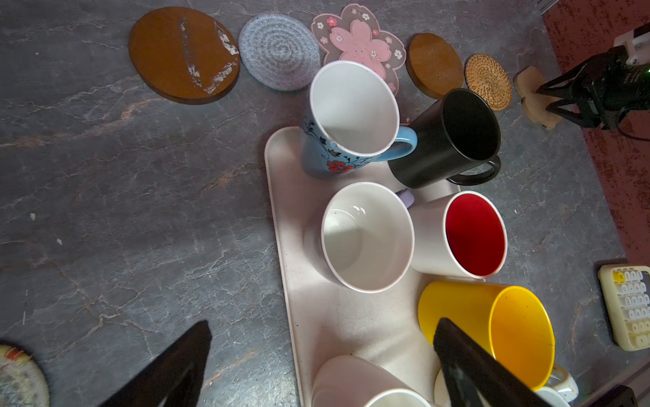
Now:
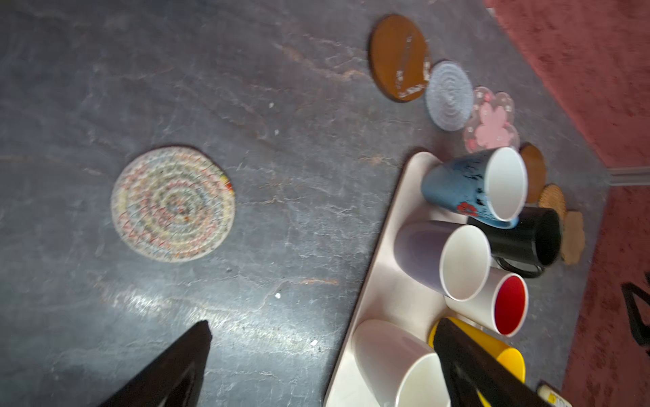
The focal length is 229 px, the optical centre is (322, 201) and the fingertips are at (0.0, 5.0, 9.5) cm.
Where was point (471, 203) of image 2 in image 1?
[333, 159]
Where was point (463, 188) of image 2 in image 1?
[316, 147]
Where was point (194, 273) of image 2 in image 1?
out of view
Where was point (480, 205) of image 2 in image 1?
[339, 155]
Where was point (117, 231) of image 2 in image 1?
out of view
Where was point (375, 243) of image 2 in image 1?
[279, 271]
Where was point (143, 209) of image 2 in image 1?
out of view
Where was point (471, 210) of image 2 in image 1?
[341, 166]
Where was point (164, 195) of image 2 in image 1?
out of view
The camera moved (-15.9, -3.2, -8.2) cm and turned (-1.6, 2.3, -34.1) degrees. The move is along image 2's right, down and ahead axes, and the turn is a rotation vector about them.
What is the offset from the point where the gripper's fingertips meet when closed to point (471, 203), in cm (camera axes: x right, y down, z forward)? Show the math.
Same point in image 1: (333, 159)
Lens distortion: small
Corrected for the turn = (333, 159) rotated by (1.6, -2.3, 34.1) degrees = (348, 164)
Parallax in x = 348 - 471 = -123 px
Pixels from centre = 348 - 322 = 26 px
Depth = (focal length * move right - pixels from centre * move ahead) / parallax = (229 * (-15.9) - 26 * (-8.2)) / (-123) = (-3641.1 - (-213.2)) / (-123) = -3427.9 / (-123) = 27.9 cm
Right of the camera: about 18.3 cm
Down from the camera: about 0.2 cm
From the fingertips = (right, down, depth) - fingertips = (18.3, 0.2, 27.9) - (0.0, 5.0, 9.5) = (18.3, -4.8, 18.4) cm
Between the fingers? no
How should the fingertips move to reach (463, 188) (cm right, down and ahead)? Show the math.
Same point in image 1: (316, 147)
Lens distortion: small
Corrected for the turn = (316, 147) rotated by (1.6, -2.3, 34.1) degrees = (341, 144)
Parallax in x = 341 - 463 = -122 px
Pixels from centre = 341 - 322 = 19 px
Depth = (focal length * move right - pixels from centre * move ahead) / parallax = (229 * (-15.9) - 19 * (-8.2)) / (-122) = (-3641.1 - (-155.8)) / (-122) = -3485.3 / (-122) = 28.6 cm
Right of the camera = (x - centre x) * depth / focal length = (463 - 322) * 28.6 / 229 = 17.6 cm
Down from the camera = (y - centre y) * depth / focal length = (188 - 201) * 28.6 / 229 = -1.6 cm
From the fingertips = (right, down, depth) - fingertips = (17.6, -1.6, 28.6) - (0.0, 5.0, 9.5) = (17.6, -6.6, 19.1) cm
Between the fingers? no
